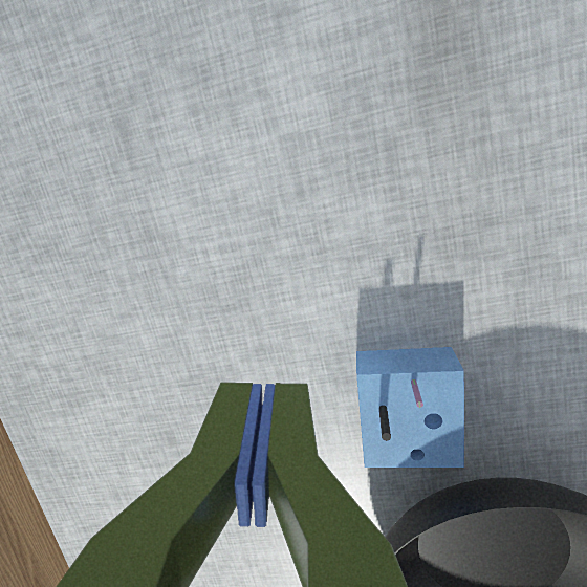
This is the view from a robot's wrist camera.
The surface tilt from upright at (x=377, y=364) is 0 degrees.
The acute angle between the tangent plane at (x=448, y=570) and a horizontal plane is 0 degrees.
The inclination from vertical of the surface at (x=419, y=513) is 15 degrees.
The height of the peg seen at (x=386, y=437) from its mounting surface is 4 centimetres.
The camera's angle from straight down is 18 degrees.
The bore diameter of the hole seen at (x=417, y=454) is 1 centimetre.
